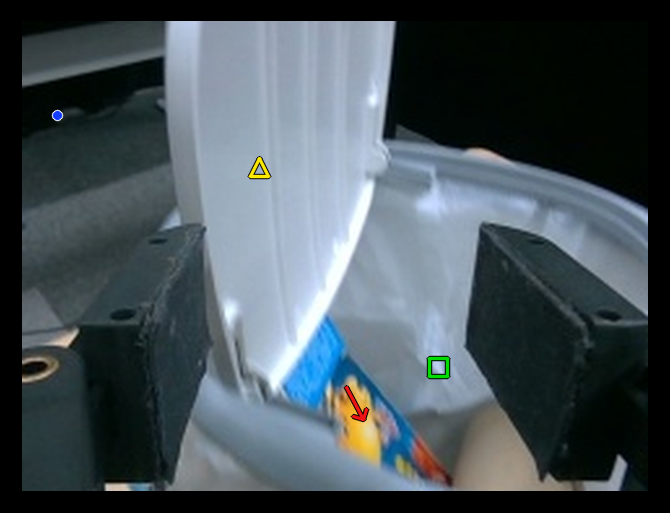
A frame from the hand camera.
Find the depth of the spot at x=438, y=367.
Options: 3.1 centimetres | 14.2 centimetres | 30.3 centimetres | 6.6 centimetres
30.3 centimetres
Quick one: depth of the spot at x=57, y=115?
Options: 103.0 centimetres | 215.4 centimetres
215.4 centimetres
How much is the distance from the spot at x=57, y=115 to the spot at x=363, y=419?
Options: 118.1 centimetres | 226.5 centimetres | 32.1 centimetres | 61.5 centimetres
226.5 centimetres
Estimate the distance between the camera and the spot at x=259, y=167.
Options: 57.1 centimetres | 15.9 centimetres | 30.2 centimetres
15.9 centimetres
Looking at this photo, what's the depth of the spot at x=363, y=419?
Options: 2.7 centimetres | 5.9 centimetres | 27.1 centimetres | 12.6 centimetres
27.1 centimetres
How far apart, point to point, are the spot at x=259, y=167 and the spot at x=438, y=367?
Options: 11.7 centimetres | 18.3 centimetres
18.3 centimetres
